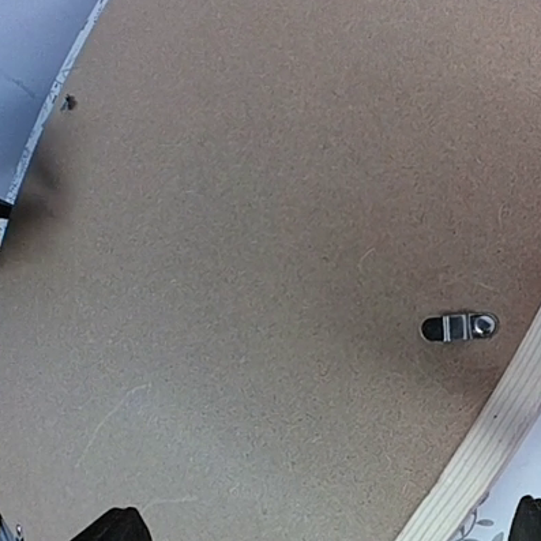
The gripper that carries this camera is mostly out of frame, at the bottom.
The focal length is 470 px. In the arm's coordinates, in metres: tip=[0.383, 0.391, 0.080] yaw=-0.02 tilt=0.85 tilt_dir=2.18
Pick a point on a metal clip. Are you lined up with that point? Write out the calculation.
Metal clip: pixel (461, 327)
Going straight down, the gripper lands at: (426, 487)
Offset right in the picture ≈ 0.015 m
Offset up in the picture ≈ 0.052 m
Picture right, in the arm's axes = (cos(yaw), sin(yaw)) = (cos(-0.02), sin(-0.02)) = (1.000, -0.020)
Picture up, in the arm's axes = (-sin(yaw), cos(yaw)) = (0.020, 1.000)
Move = offset right × picture right + offset up × picture up = 0.015 × (1.000, -0.020) + 0.052 × (0.020, 1.000) = (0.016, 0.052) m
Goal = tip + move = (0.383, 0.391) + (0.016, 0.052) = (0.399, 0.443) m
Length of the move = √(0.016² + 0.052²) = 0.054 m
Lined up (within 0.02 m)? 0.054 ≥ 0.02, so no
